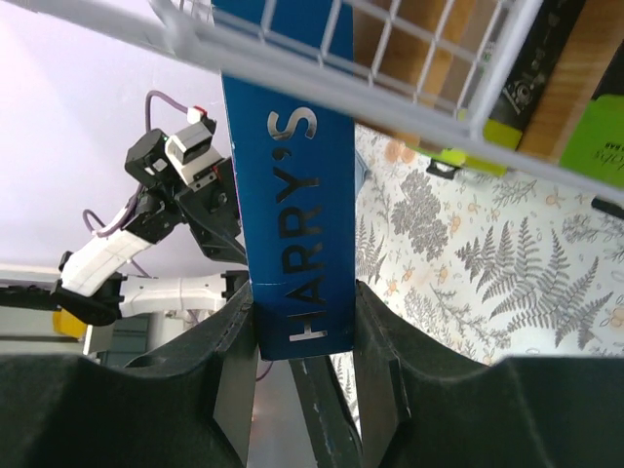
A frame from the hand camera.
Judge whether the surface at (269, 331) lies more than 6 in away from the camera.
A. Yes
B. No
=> B
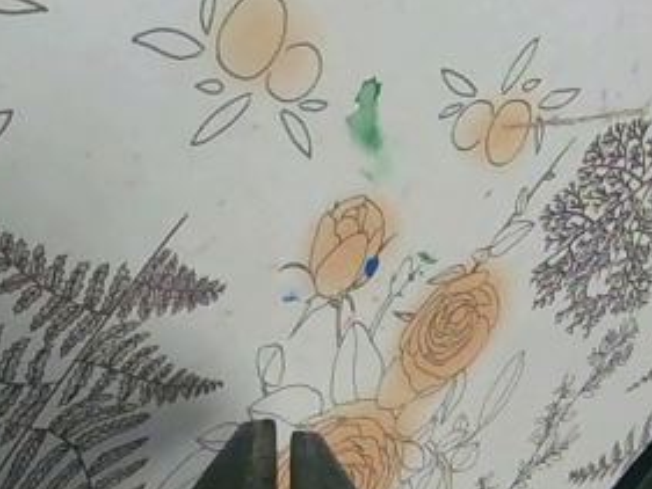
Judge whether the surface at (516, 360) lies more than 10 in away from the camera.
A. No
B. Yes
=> A
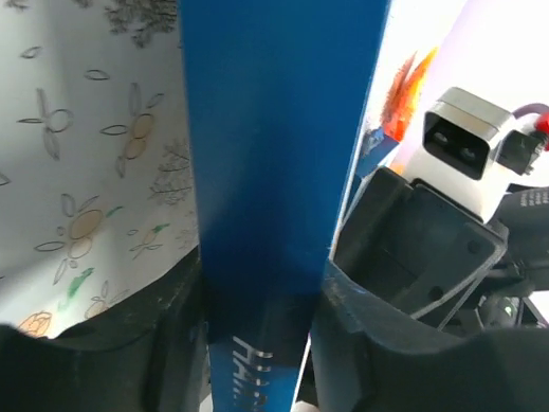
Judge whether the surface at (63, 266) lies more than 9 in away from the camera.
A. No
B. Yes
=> A
